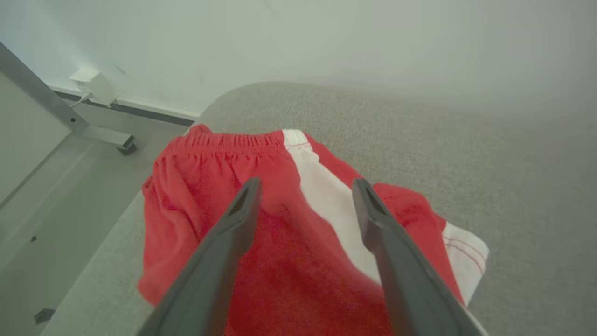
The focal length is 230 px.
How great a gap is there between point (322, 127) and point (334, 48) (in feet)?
0.658

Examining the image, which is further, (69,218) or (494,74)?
(69,218)

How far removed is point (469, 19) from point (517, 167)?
0.214 meters

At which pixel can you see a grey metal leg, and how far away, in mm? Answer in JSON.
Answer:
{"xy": [100, 136], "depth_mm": 646}

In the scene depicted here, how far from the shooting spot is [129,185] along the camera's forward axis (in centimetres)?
59.0

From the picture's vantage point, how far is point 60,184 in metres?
0.598

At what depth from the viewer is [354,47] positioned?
1.118ft

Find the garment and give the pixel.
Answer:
(196, 186)

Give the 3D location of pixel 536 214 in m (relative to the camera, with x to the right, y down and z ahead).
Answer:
(0.174, 0.028, 0.156)

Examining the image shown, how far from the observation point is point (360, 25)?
31.5 cm

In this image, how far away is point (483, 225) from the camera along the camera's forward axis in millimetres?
153

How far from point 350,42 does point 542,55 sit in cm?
25.5

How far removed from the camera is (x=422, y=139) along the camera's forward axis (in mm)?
209

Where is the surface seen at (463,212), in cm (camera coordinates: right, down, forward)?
(11.9, 2.6, 16.0)

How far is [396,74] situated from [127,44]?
53.2 cm

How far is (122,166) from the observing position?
622mm

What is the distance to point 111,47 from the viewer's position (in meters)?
0.464

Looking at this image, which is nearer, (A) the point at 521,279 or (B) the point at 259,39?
(A) the point at 521,279

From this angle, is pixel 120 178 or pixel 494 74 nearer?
pixel 494 74
